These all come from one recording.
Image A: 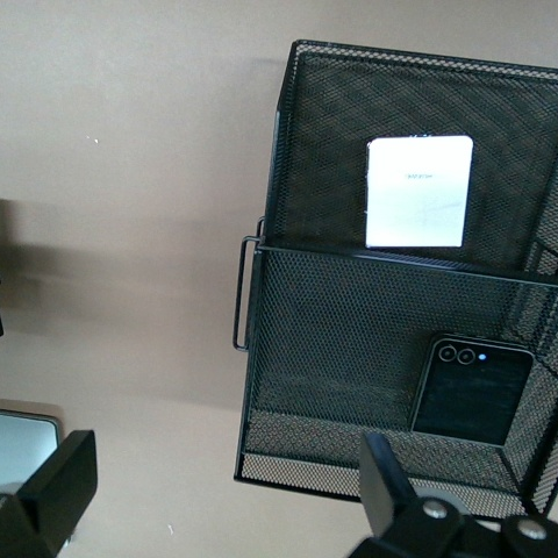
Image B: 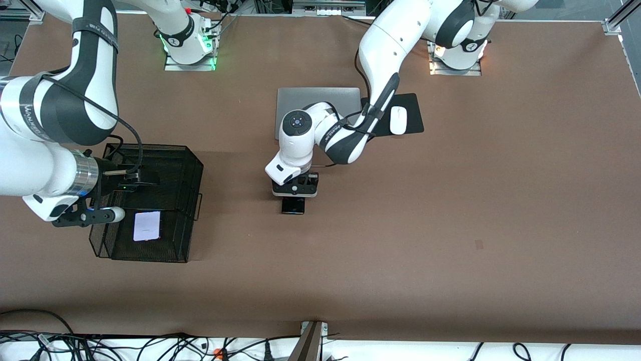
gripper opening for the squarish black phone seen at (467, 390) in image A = 7 cm.
